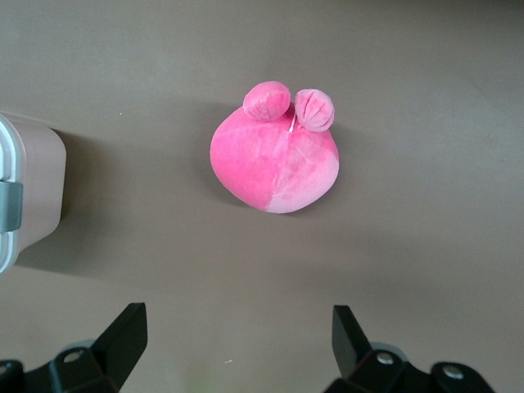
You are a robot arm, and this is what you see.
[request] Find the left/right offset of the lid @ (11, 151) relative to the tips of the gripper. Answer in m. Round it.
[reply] 0.29 m left
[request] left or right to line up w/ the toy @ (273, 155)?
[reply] right
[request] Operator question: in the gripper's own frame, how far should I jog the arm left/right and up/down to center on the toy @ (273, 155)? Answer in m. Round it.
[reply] 0.03 m right; 0.09 m up
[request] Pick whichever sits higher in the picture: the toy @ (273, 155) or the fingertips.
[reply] the toy @ (273, 155)
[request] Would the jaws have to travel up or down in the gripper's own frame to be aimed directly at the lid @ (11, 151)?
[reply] up
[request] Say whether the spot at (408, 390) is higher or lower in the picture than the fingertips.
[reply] lower
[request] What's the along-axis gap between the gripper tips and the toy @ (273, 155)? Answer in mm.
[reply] ~249 mm
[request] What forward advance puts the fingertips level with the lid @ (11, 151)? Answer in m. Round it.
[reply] ~0.23 m
